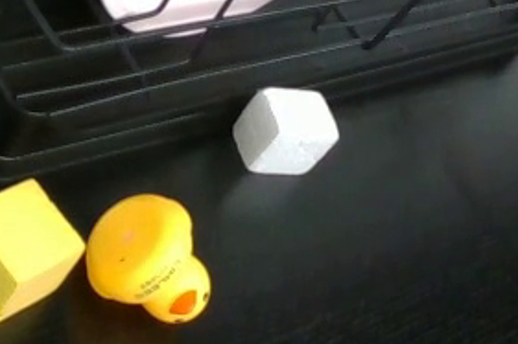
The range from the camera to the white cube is 52 centimeters.
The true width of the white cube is 5 centimeters.
